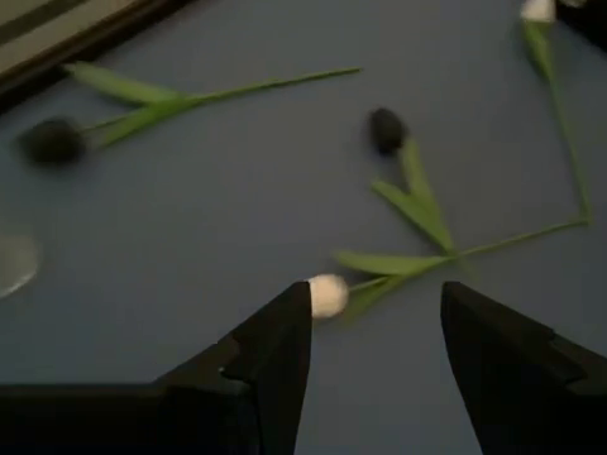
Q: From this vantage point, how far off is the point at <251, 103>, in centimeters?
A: about 42.2 cm
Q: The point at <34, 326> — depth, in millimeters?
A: about 318 mm
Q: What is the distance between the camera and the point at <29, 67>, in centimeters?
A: about 38.9 cm
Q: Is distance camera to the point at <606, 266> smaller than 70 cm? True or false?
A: true
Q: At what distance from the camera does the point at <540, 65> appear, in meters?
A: about 0.491 m
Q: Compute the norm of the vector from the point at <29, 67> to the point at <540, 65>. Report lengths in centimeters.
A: about 55.7 cm
